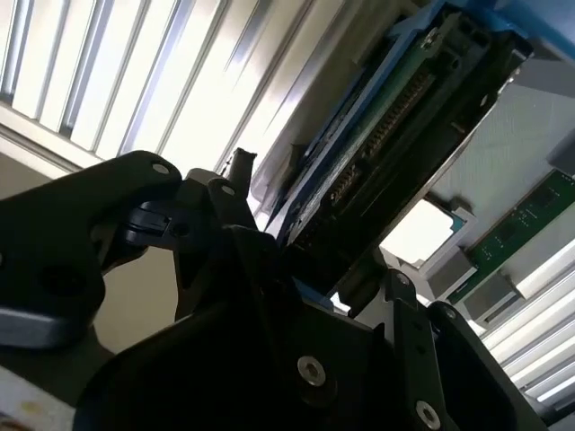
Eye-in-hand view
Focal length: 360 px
### depth of the spot at pixel (173, 115)
[A] 2 cm
[B] 5 cm
[C] 23 cm
[D] 11 cm
[C] 23 cm

### Let me know the depth of the spot at pixel (161, 235).
[A] 10 cm
[B] 6 cm
[A] 10 cm

### Straight-line distance, the spot at pixel (262, 294) to the spot at pixel (161, 235)?
[A] 1 cm
[B] 2 cm
[C] 3 cm
[D] 4 cm
[D] 4 cm

### The spot at pixel (453, 314) is how far from the camera?
[A] 3 cm
[B] 7 cm
[C] 4 cm
[D] 11 cm
[D] 11 cm

### Estimate how far the spot at pixel (421, 207) lies from the spot at pixel (453, 314) in the physical scene.
[A] 12 cm
[B] 25 cm
[A] 12 cm

### Verify: the spot at pixel (262, 294) has smaller depth from the camera than the spot at pixel (28, 19).
[A] No
[B] Yes
[B] Yes

### How far does the camera sit from the spot at pixel (421, 207)?
[A] 23 cm
[B] 43 cm
[C] 80 cm
[D] 149 cm
[A] 23 cm

### Does the spot at pixel (495, 211) fall at a range of less than 9 cm from the camera?
[A] No
[B] Yes
[A] No

